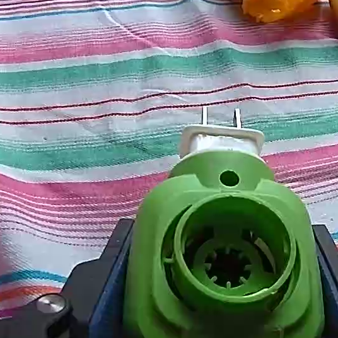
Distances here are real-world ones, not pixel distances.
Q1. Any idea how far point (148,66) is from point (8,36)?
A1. 7.9 centimeters

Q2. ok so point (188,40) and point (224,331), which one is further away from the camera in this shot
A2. point (188,40)

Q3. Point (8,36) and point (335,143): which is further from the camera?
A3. point (8,36)

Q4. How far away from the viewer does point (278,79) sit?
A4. 17.5 centimeters

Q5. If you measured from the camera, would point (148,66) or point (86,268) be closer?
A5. point (86,268)

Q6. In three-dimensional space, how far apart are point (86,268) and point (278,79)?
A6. 12.9 centimeters

